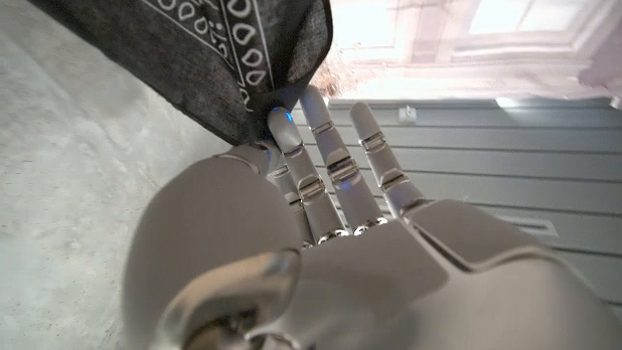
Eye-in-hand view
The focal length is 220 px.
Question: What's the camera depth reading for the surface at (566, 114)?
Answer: 155.7 centimetres

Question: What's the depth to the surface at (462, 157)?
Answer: 143.5 centimetres

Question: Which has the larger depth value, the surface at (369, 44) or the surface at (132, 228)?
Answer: the surface at (132, 228)

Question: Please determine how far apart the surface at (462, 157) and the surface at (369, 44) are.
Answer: 116.2 centimetres

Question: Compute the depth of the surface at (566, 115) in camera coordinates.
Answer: 155.1 centimetres

